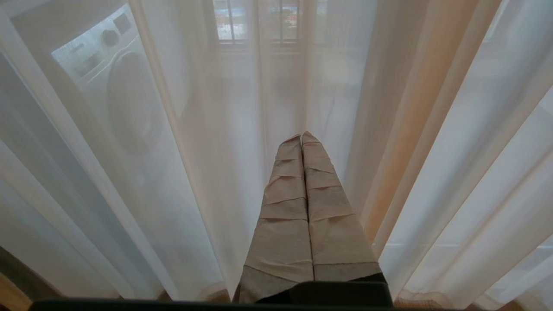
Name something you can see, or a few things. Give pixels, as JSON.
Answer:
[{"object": "sheer", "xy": [389, 129]}, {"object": "washing machine", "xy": [116, 87]}]

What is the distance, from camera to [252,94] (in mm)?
581

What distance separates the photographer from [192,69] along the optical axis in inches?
21.47

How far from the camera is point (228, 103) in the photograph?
58.8 cm
